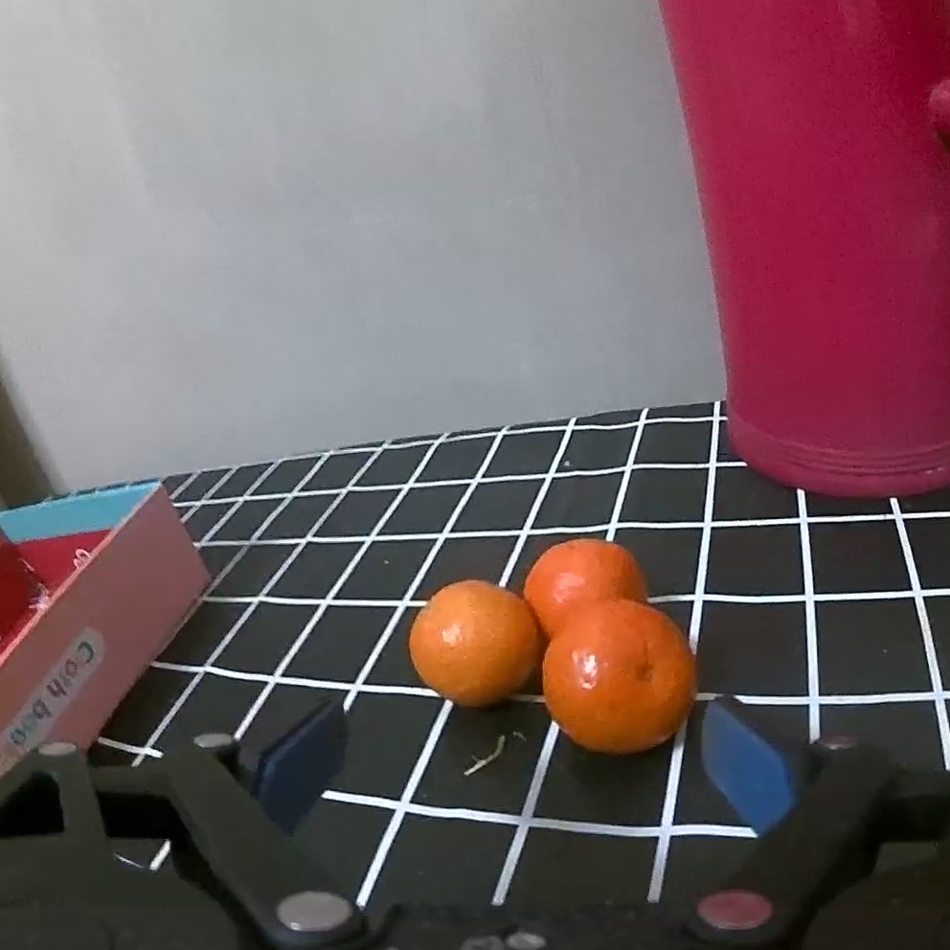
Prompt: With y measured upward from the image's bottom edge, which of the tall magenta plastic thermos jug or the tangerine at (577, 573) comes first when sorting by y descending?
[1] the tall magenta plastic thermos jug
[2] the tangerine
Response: [1] the tall magenta plastic thermos jug

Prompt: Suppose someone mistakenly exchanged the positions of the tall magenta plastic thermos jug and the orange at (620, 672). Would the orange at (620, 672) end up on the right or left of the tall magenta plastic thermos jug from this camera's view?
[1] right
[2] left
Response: [1] right

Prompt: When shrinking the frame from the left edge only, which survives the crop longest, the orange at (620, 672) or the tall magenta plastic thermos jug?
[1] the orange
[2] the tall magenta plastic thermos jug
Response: [2] the tall magenta plastic thermos jug

